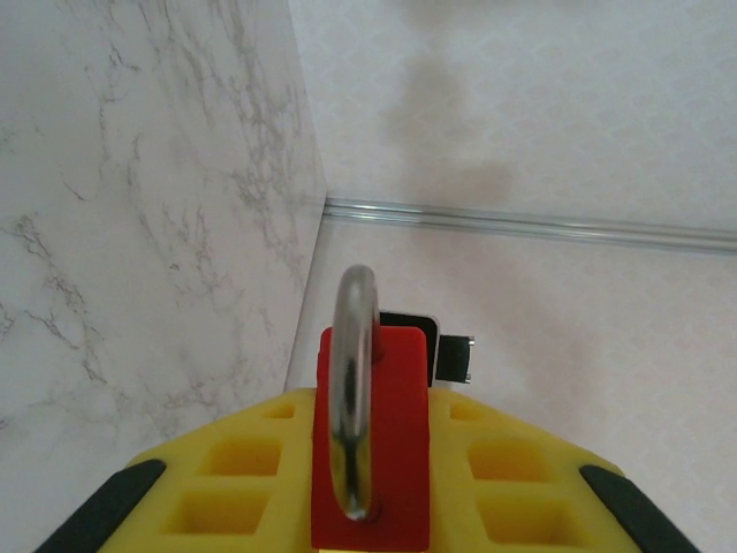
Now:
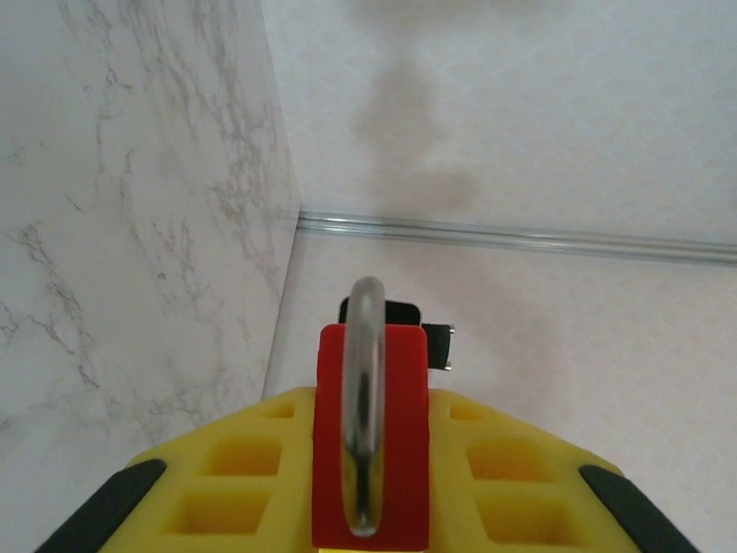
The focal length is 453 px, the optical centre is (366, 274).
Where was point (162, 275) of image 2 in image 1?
[176, 266]
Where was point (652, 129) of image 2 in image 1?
[709, 109]
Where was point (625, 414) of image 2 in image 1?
[666, 416]
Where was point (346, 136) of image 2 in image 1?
[373, 120]
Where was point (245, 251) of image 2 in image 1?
[267, 239]
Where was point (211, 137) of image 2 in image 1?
[229, 121]
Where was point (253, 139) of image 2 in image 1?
[276, 124]
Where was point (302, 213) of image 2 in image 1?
[328, 200]
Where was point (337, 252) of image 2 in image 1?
[364, 240]
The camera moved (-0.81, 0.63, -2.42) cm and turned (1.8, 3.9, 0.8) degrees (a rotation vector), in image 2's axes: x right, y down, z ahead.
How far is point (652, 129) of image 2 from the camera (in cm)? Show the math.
Same point in image 1: (709, 109)
Lens distortion: small
Without the rotation = (709, 109) rotated by (-1.8, -3.9, -0.8) degrees = (657, 128)
Shift in x = 657 − 652 = 5 px, too small to triangulate
Depth ≈ 66.5 cm
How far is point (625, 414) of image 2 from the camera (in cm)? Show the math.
Same point in image 1: (666, 416)
Lens distortion: small
Without the rotation = (666, 416) rotated by (-1.8, -3.9, -0.8) degrees = (628, 422)
Shift in y = 422 − 414 = 8 px, too small to triangulate
Depth ≈ 78.7 cm
